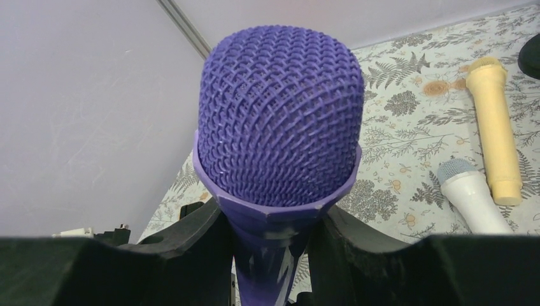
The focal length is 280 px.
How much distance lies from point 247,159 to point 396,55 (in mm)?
618

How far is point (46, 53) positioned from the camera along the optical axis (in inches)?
21.69

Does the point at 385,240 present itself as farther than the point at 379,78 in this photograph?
No

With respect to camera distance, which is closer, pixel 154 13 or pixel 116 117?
pixel 116 117

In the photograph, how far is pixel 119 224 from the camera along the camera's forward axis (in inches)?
26.14

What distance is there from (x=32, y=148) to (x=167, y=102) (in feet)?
1.069

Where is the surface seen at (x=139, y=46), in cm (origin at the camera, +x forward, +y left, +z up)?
(70.6, 34.5, 28.4)

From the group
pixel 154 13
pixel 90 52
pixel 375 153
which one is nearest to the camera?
pixel 375 153

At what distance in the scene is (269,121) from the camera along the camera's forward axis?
0.213ft

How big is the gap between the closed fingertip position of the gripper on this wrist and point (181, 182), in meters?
0.600

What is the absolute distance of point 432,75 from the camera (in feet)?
1.636

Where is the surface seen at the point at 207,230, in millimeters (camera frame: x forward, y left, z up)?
(84, 20, -23)

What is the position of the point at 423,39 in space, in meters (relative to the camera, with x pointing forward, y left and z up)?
(0.571, -0.316, 0.245)

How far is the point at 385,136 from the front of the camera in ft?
1.544

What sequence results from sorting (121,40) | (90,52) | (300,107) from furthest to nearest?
1. (121,40)
2. (90,52)
3. (300,107)

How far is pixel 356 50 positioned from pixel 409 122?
0.945ft

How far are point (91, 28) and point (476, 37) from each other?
0.799 meters

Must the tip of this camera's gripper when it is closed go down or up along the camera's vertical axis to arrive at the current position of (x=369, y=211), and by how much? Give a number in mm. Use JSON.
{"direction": "down", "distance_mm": 63}

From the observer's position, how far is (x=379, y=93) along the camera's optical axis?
540 mm

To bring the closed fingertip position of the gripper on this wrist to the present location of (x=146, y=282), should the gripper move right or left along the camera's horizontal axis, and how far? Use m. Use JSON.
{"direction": "left", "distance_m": 0.022}

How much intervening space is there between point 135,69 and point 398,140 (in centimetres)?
64.0

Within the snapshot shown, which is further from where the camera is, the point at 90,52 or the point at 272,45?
the point at 90,52

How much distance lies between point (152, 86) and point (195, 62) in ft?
0.571

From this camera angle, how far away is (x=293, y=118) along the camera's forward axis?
0.065 metres

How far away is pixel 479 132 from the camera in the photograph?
0.392 m

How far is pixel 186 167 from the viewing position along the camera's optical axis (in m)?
0.734

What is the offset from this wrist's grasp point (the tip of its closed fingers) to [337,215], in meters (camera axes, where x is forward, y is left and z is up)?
(-0.052, -0.024, -0.003)
